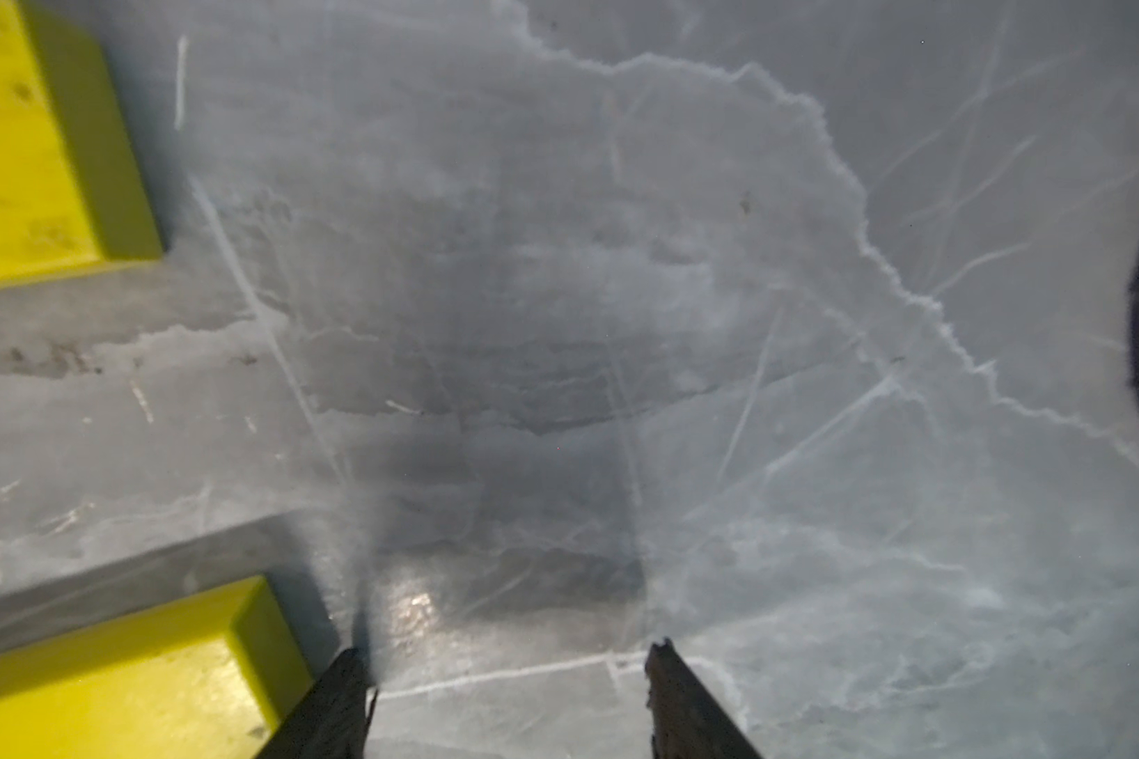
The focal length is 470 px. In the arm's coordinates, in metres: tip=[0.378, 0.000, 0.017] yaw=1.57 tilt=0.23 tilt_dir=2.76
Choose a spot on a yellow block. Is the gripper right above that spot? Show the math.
Yellow block: at (99, 723)
Spot straight below the gripper: (509, 652)
Error right in the picture ≈ -0.071 m
Error up in the picture ≈ 0.003 m
Picture right, in the arm's axes = (cos(yaw), sin(yaw)) = (cos(1.57), sin(1.57)) = (0.001, 1.000)
Picture up, in the arm's axes = (-sin(yaw), cos(yaw)) = (-1.000, 0.001)
Move = error right · picture right + error up · picture up = -0.071 · (0.001, 1.000) + 0.003 · (-1.000, 0.001) = (-0.003, -0.071) m
Goal = tip + move = (0.378, 0.000) + (-0.003, -0.071) = (0.375, -0.071) m
Length of the move = √((-0.003)² + (-0.071)²) = 0.071 m
Lined up (within 0.02 m)? 0.071 ≥ 0.02, so no
